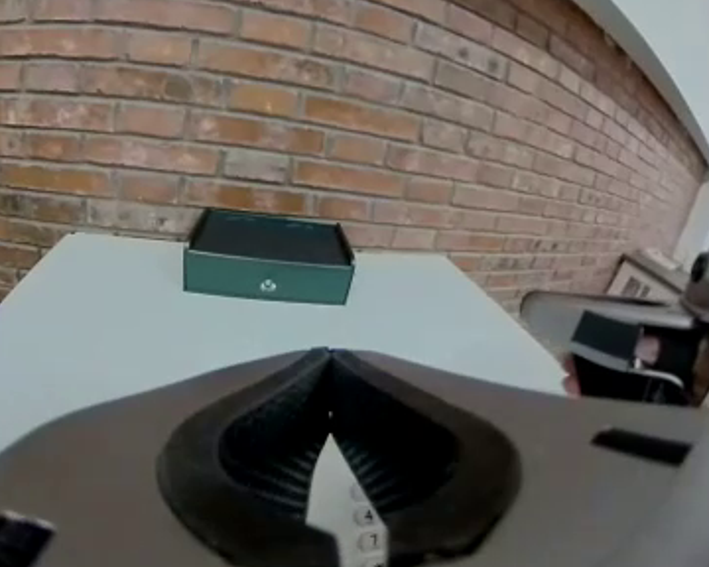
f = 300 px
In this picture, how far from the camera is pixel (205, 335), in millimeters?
353mm
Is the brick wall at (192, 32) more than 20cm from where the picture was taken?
Yes
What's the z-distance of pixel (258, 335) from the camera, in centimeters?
38.0cm
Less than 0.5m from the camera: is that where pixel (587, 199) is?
No
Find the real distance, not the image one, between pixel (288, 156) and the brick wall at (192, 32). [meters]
0.261m
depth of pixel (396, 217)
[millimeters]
622mm
